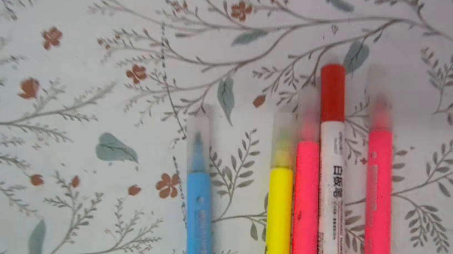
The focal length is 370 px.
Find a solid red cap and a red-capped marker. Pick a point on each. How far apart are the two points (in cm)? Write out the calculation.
Solid red cap: at (332, 90), depth ≈ 24.9 cm
Red-capped marker: at (332, 197), depth ≈ 23.0 cm
Gap in the image plane ≈ 6.3 cm
Depth gap = 24.9 − 23.0 = 1.9 cm
Distance = √(gap in the image plane² + depth gap²) = √(6.3² + 1.9²) = 6.6 cm
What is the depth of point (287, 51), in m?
0.274
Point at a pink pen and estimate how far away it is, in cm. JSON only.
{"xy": [304, 219], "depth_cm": 23.0}
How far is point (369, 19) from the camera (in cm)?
27.7
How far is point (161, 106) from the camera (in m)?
0.268
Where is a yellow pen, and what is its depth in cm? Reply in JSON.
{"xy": [276, 248], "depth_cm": 22.8}
